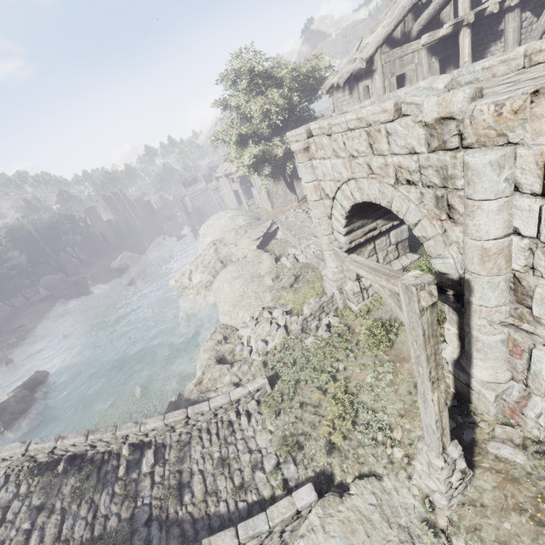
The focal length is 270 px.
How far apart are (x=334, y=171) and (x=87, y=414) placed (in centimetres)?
1784

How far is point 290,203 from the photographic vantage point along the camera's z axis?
99.4 ft

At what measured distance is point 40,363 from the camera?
23469mm

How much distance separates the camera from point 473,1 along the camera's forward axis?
15023 millimetres

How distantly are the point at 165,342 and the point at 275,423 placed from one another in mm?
13688

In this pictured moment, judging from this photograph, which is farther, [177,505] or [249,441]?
[249,441]

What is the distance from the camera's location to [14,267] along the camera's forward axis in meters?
40.8

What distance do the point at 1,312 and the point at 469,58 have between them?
6058 cm

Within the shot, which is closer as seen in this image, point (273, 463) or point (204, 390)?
point (273, 463)

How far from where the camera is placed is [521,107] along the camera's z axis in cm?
322

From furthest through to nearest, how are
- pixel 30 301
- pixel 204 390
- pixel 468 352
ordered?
pixel 30 301 > pixel 204 390 > pixel 468 352

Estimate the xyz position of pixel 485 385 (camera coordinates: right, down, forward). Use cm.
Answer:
(419, 221, 535)

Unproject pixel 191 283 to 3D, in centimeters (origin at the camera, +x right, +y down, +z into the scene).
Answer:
(-616, 87, 2066)

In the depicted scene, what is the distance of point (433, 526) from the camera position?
518cm

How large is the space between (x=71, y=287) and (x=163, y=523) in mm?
44404

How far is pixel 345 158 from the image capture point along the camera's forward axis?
6.84 meters

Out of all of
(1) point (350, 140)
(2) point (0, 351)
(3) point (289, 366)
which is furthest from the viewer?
(2) point (0, 351)

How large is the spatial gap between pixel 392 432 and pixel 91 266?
6313 cm

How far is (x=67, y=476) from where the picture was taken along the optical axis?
761 cm

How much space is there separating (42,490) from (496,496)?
34.3 feet

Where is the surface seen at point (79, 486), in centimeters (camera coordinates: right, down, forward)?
(-524, 582, 741)

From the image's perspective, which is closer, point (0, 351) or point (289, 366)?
point (289, 366)

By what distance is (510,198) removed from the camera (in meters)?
3.76
